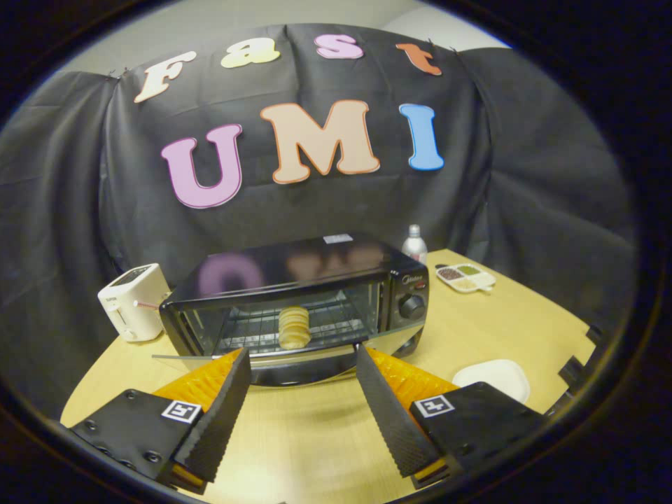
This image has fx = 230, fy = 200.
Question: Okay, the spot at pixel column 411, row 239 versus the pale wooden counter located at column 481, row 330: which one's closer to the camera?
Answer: The pale wooden counter located at column 481, row 330

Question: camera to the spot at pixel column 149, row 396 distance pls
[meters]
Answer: 0.049 m

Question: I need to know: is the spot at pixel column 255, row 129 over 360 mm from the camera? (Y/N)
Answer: Y

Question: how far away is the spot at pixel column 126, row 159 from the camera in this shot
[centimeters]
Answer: 50.8 cm

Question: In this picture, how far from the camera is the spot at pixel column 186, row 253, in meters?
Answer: 0.681 m

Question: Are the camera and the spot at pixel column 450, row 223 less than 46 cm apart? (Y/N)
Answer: N

